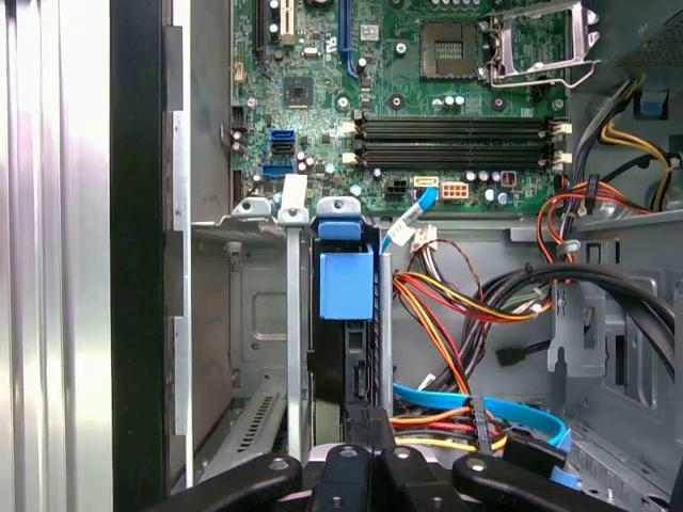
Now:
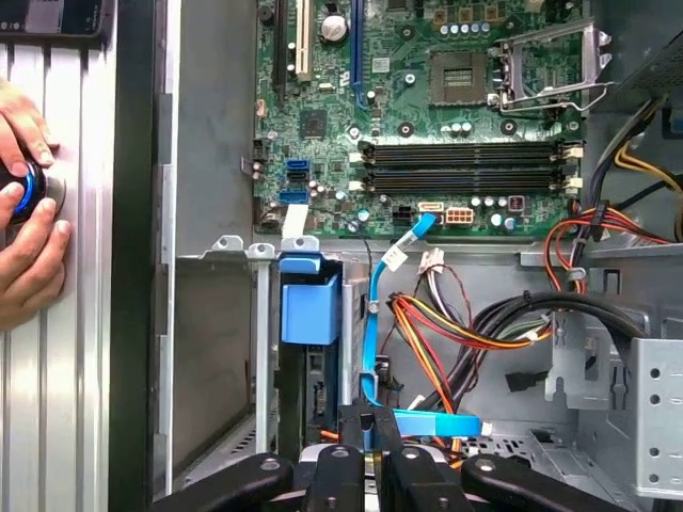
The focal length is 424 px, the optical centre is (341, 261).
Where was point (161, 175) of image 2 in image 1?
[171, 124]
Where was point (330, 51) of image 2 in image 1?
[314, 14]
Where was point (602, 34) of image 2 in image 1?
[590, 13]
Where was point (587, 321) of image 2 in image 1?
[585, 291]
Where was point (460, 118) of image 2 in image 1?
[451, 92]
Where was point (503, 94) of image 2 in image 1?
[493, 69]
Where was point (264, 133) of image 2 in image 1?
[242, 100]
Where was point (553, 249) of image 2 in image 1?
[544, 223]
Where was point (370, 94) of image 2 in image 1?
[362, 62]
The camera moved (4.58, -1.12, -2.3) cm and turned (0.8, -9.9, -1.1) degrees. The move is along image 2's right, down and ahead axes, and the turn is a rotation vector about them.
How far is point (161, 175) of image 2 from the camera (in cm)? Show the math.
Same point in image 1: (171, 124)
Lens distortion: small
Corrected for the turn = (171, 124) rotated by (-0.8, 9.9, 1.1) degrees = (254, 135)
Parallax in x = 254 − 161 = 93 px
Pixels from centre = 254 − 341 = -87 px
Depth = (focal length × move right − pixels from centre × move ahead) ÷ parallax = (424 × 4.58 − (-87) × (-2.3)) ÷ 93 = (1941.92 − 200.1) ÷ 93 = 1741.82 ÷ 93 = 18.7 cm
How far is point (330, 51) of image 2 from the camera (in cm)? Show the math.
Same point in image 1: (314, 14)
Lens distortion: small
Corrected for the turn = (314, 14) rotated by (-0.8, 9.9, 1.1) degrees = (392, 21)
Parallax in x = 392 − 330 = 62 px
Pixels from centre = 392 − 341 = 51 px
Depth = (focal length × move right − pixels from centre × move ahead) ÷ parallax = (424 × 4.58 − 51 × (-2.3)) ÷ 62 = (1941.92 − (-117.3)) ÷ 62 = 2059.22 ÷ 62 = 33.2 cm
